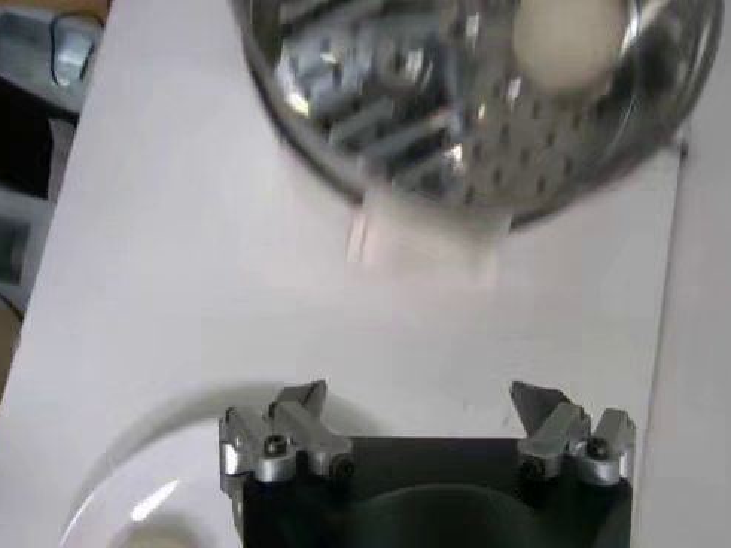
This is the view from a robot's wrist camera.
How far apart, point to point, are the surface at column 442, row 241 and the surface at column 383, row 247? Answer in a sentence.
Answer:
The real-world distance between the surface at column 442, row 241 and the surface at column 383, row 247 is approximately 3.5 centimetres.
Tell me how far into the scene the surface at column 688, row 515 sits, measured from the camera. Answer in a sentence.
Answer:
Measured from the camera, the surface at column 688, row 515 is 47.1 centimetres away.
Which sits further from the lens, the surface at column 486, row 88 or the surface at column 371, row 513? Answer in a sentence.
Answer:
When the surface at column 371, row 513 and the surface at column 486, row 88 are compared by camera distance, the farther is the surface at column 486, row 88.
distance from camera to the surface at column 383, row 247? Answer in a sentence.
Answer:
The surface at column 383, row 247 sits 28.2 centimetres from the camera.
Say the depth of the surface at column 442, row 241. Answer in a sentence.
Answer:
The surface at column 442, row 241 lies at roughly 28.3 centimetres from the camera.
What's the distance to the surface at column 219, row 239 from the camera position? Answer in a sentence.
Answer:
The surface at column 219, row 239 appears at a camera distance of 46.7 centimetres.
how far the surface at column 486, row 88 from the surface at column 219, row 239
Answer in a sentence.
Answer:
A straight line from the surface at column 486, row 88 to the surface at column 219, row 239 would be 27.1 centimetres long.
Quick check: how far is the surface at column 371, row 513 from the surface at column 688, row 515? Answer in a sentence.
Answer:
The real-world distance between the surface at column 371, row 513 and the surface at column 688, row 515 is approximately 50.7 centimetres.
